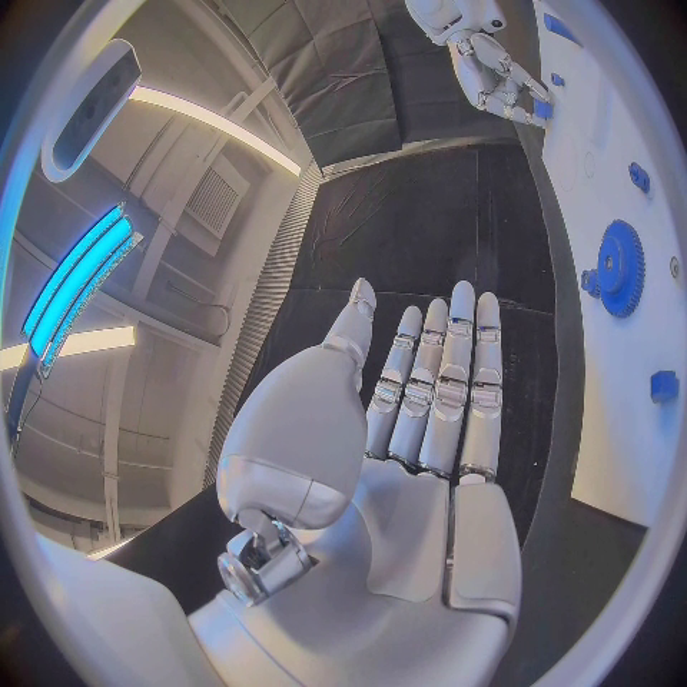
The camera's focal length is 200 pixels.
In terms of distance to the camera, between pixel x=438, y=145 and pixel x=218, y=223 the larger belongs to pixel x=218, y=223.
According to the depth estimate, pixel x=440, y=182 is 31 inches from the camera.
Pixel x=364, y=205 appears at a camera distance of 40 inches.
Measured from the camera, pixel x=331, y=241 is 43 inches away.
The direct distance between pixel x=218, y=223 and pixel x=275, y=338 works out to 60 inches.
